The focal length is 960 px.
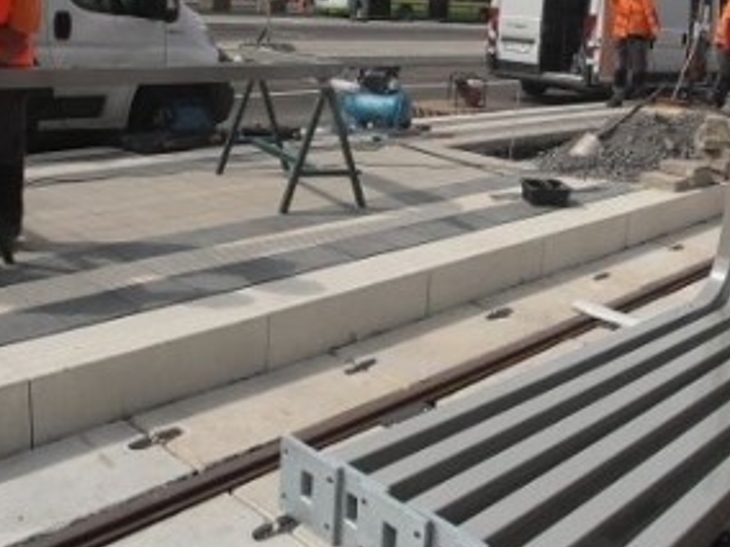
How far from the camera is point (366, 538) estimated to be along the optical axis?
3008 mm

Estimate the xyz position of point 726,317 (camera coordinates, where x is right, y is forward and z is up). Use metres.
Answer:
(1.84, 4.93, -0.22)

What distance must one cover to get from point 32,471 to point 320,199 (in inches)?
147

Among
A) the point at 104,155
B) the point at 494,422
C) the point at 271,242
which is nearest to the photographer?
the point at 494,422

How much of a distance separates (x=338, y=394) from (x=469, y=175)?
13.6 ft

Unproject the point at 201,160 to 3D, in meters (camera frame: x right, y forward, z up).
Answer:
(-1.36, 7.97, 0.95)

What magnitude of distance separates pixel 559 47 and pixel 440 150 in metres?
7.64

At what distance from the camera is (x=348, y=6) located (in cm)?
4580

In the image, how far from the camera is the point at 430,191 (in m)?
7.40

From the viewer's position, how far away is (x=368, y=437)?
3344 mm

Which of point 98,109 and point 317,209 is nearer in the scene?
point 317,209

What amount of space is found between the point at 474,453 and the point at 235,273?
6.79 ft

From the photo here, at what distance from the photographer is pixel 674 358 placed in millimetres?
4378

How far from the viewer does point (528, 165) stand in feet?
28.9

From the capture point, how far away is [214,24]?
32.5m

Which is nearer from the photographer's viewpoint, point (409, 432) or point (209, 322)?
point (409, 432)

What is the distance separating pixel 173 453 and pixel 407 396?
1057mm

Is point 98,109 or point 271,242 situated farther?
point 98,109

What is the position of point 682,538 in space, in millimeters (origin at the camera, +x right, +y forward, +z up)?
(961, 2976, -796)

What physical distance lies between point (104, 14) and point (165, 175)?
1.98 meters

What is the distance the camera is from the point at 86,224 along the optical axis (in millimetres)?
5784

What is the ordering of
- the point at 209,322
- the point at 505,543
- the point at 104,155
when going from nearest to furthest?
the point at 505,543, the point at 209,322, the point at 104,155

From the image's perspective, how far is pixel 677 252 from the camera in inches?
283
